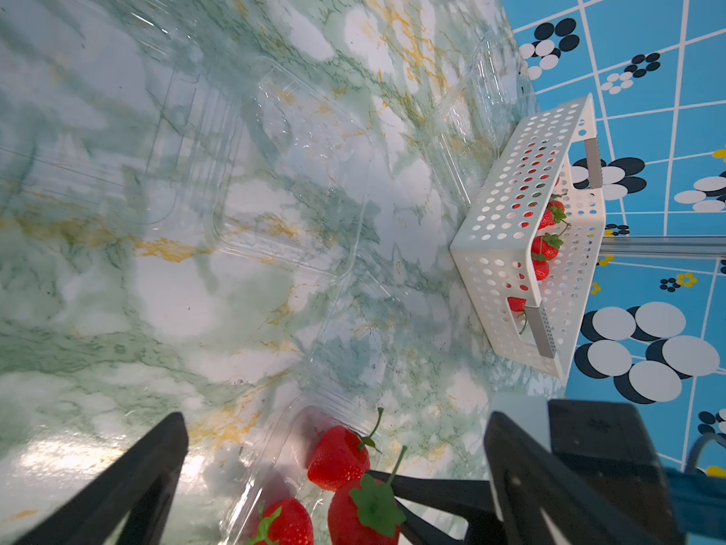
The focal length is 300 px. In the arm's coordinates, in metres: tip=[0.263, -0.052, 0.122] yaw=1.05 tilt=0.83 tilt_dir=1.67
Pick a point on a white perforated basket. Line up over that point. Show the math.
White perforated basket: pixel (531, 173)
Going straight down, the gripper lands at: (204, 346)
Offset right in the image ≈ 0.342 m
Offset up in the image ≈ 0.133 m
Image right, in the arm's axes = (cos(yaw), sin(yaw)) = (cos(1.05), sin(1.05)) = (0.498, 0.867)
Image up, in the arm's axes = (-sin(yaw), cos(yaw)) = (-0.867, 0.498)
Move = offset right * image right + offset up * image up = 0.342 * (0.498, 0.867) + 0.133 * (-0.867, 0.498) = (0.055, 0.363) m
New position = tip + move = (0.263, -0.052) + (0.055, 0.363) = (0.318, 0.311) m
Distance to move = sqrt(0.055^2 + 0.363^2) = 0.367 m
Lined up before the move (within 0.02 m)? 0.367 >= 0.02, so no
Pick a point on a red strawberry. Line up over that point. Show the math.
Red strawberry: pixel (365, 515)
Going straight down, the gripper lands at: (204, 346)
Offset right in the image ≈ 0.055 m
Offset up in the image ≈ -0.077 m
Image right, in the arm's axes = (cos(yaw), sin(yaw)) = (cos(1.05), sin(1.05)) = (0.498, 0.867)
Image up, in the arm's axes = (-sin(yaw), cos(yaw)) = (-0.867, 0.498)
Move = offset right * image right + offset up * image up = 0.055 * (0.498, 0.867) + (-0.077) * (-0.867, 0.498) = (0.094, 0.009) m
New position = tip + move = (0.263, -0.052) + (0.094, 0.009) = (0.357, -0.043) m
Distance to move = sqrt(0.094^2 + 0.009^2) = 0.094 m
Lined up before the move (within 0.02 m)? 0.094 >= 0.02, so no
